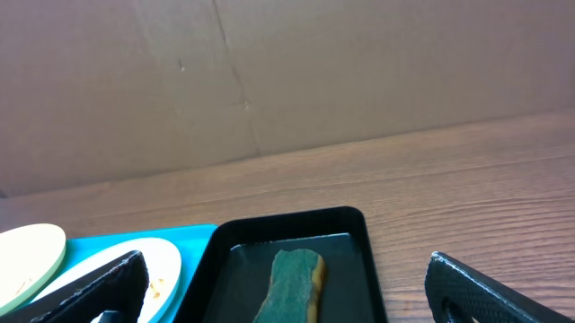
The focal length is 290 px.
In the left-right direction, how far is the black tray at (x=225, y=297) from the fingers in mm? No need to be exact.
66 millimetres left
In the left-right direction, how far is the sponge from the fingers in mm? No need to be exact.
13 millimetres right
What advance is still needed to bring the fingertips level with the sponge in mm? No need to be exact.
156 millimetres
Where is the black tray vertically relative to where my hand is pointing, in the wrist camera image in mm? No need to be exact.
196 millimetres down
